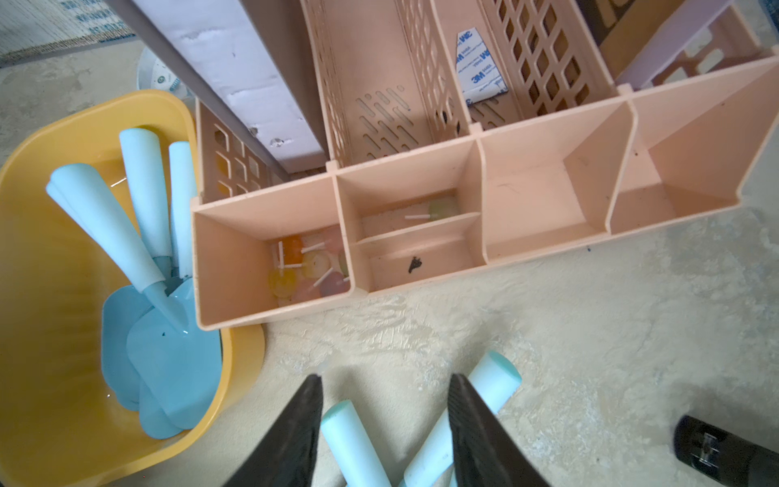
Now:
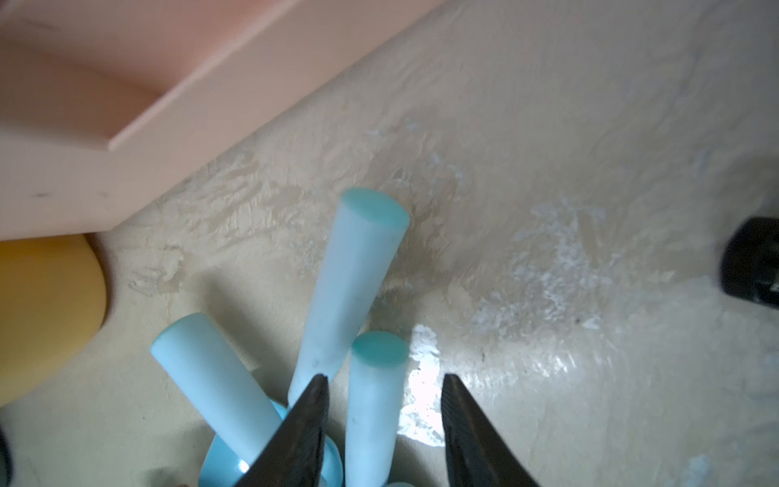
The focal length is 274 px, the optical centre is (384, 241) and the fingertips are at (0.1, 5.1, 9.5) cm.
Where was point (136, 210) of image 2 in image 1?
[313, 313]
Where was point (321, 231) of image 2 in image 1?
[440, 360]
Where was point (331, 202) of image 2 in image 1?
[451, 344]
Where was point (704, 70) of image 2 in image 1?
[656, 330]
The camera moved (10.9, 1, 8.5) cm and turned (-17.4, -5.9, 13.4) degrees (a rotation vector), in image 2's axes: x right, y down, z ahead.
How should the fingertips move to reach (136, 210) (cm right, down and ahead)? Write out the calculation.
Same point in image 1: (313, 313)
Lens distortion: small
Corrected for the turn = (313, 313) rotated by (17.4, 5.9, -13.4) degrees = (353, 239)
Shift in x = 353 - 136 = 217 px
Pixels from centre = 353 - 384 = -31 px
Depth = (focal length * move right - pixels from centre * move ahead) / shift = (274 * 10.9 - (-31) * 8.5) / 217 = (2986.6 - (-263.5)) / 217 = 3250.1 / 217 = 15.0 cm
Right of the camera: about -13.7 cm
Down from the camera: about -1.6 cm
From the fingertips = (right, down, depth) - fingertips = (-13.7, -1.6, 15.0) - (0.1, 5.1, 9.5) = (-13.8, -6.7, 5.5) cm
Between the fingers? no
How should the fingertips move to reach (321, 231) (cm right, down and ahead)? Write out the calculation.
Same point in image 1: (440, 360)
Lens distortion: small
Corrected for the turn = (440, 360) rotated by (17.4, 5.9, -13.4) degrees = (481, 255)
Shift in x = 481 - 321 = 160 px
Pixels from centre = 481 - 384 = 97 px
Depth = (focal length * move right - pixels from centre * move ahead) / shift = (274 * 10.9 - 97 * 8.5) / 160 = (2986.6 - 824.5) / 160 = 2162.1 / 160 = 13.5 cm
Right of the camera = (x - centre x) * depth / focal length = (321 - 384) * 13.5 / 274 = -3.1 cm
Down from the camera = (y - centre y) * depth / focal length = (231 - 241) * 13.5 / 274 = -0.5 cm
From the fingertips = (right, down, depth) - fingertips = (-3.1, -0.5, 13.5) - (0.1, 5.1, 9.5) = (-3.2, -5.6, 4.0) cm
Between the fingers? no
